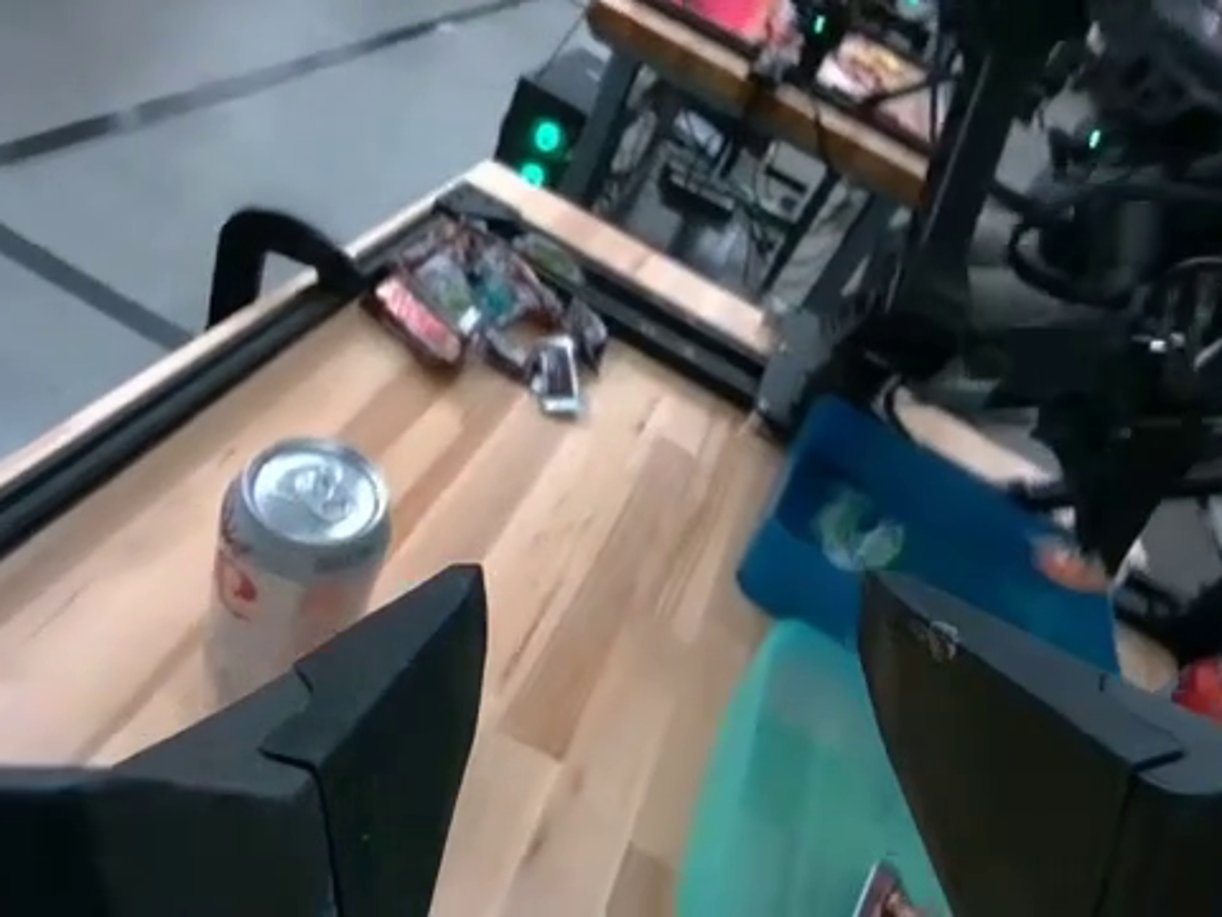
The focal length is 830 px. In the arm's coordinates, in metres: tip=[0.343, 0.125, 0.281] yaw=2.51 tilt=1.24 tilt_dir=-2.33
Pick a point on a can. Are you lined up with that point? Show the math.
Can: pixel (304, 538)
Going straight down, the gripper lands: below the picture
Error right in the picture ≈ -0.067 m
Error up in the picture ≈ 0.143 m
Picture right, in the arm's axes = (cos(yaw), sin(yaw)) = (cos(2.51), sin(2.51)) = (-0.807, 0.590)
Picture up, in the arm's axes = (-sin(yaw), cos(yaw)) = (-0.590, -0.807)
Move = error right * picture right + error up * picture up = -0.067 * (-0.807, 0.590) + 0.143 * (-0.590, -0.807) = (-0.030, -0.155) m
Target = tip + move = (0.343, 0.125) + (-0.030, -0.155) = (0.313, -0.030) m
Length of the move = sqrt((-0.030)^2 + (-0.155)^2) = 0.158 m
Lined up (within 0.02 m)? 0.158 >= 0.02, so no
